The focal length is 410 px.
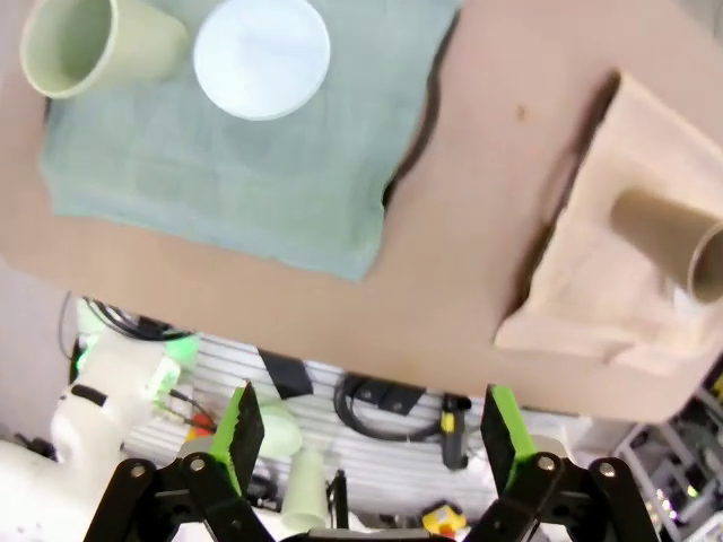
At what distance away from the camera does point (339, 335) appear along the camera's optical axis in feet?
1.589

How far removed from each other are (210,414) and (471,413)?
0.502 metres

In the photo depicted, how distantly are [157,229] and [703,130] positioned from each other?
68.3 centimetres

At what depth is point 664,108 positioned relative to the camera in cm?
34.1

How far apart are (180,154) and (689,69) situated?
0.601m

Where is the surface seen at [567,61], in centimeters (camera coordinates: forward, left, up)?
(34.7, -21.3, 22.6)

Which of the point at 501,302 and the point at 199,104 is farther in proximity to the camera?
the point at 501,302

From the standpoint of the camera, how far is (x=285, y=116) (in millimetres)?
363

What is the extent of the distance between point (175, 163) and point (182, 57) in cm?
10.9

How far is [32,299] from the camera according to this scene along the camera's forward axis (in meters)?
1.429

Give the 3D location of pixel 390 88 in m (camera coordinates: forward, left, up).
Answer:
(0.355, -0.026, 0.178)

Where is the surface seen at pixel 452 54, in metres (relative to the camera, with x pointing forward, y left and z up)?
(0.348, -0.086, 0.216)

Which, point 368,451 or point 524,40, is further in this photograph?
point 368,451

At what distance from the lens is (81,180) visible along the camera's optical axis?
0.371m

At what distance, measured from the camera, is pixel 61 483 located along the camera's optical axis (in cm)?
33.9

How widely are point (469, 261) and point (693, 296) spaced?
0.803 feet

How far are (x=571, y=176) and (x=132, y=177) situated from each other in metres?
0.469

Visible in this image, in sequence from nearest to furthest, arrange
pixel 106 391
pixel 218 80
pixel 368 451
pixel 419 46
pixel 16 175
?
pixel 218 80 < pixel 419 46 < pixel 16 175 < pixel 106 391 < pixel 368 451

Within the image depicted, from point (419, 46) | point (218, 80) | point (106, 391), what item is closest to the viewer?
point (218, 80)

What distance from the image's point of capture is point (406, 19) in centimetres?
32.5

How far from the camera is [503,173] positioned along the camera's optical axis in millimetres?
402

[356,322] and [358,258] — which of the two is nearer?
[358,258]

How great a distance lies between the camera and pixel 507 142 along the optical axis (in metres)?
0.388
